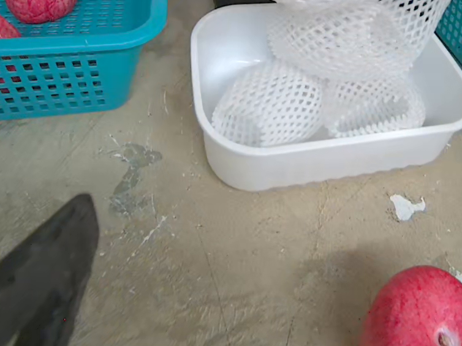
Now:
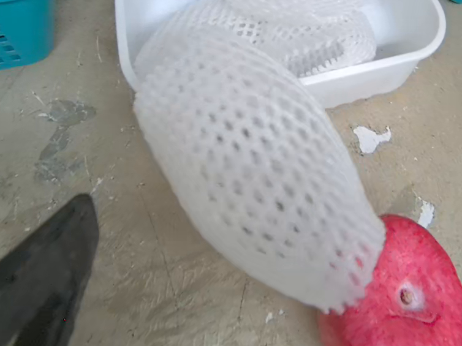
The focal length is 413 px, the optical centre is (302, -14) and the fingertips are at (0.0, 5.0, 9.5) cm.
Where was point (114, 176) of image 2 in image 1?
[176, 215]
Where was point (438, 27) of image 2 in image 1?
out of view
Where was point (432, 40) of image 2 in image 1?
out of view
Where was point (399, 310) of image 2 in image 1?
out of view
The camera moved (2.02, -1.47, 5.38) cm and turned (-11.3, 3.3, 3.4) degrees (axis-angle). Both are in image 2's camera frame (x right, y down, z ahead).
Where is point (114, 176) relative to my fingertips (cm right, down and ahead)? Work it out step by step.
Match in image 1: (176, 215)
Lens distortion: small
Corrected for the turn = (176, 215) rotated by (11.3, -3.3, -3.4) degrees = (172, 128)
Parallax in x = 172 - 114 = 58 px
Pixels from centre = 172 - 302 = -130 px
Depth = (focal length × move right - pixels from centre × move ahead) / parallax = (413 × 2.02 - (-130) × 5.38) / 58 = (834.26 - (-699.4)) / 58 = 1533.66 / 58 = 26.4 cm
Right of the camera ≈ -12.0 cm
Down from the camera ≈ 11.3 cm
From the fingertips = (right, down, depth) - fingertips = (-12.0, 11.3, 26.4) - (0.0, 5.0, 9.5) = (-12.0, 6.3, 16.9) cm
Between the fingers? no
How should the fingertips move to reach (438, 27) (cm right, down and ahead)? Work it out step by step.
Match in image 1: out of view, so can't triangulate
Estimated depth ≈ 31.9 cm
Right of the camera ≈ 10.5 cm
Down from the camera ≈ 2.9 cm
From the fingertips = (right, down, depth) - fingertips = (10.5, 2.9, 31.9) - (0.0, 5.0, 9.5) = (10.5, -2.1, 22.4) cm
Between the fingers? no
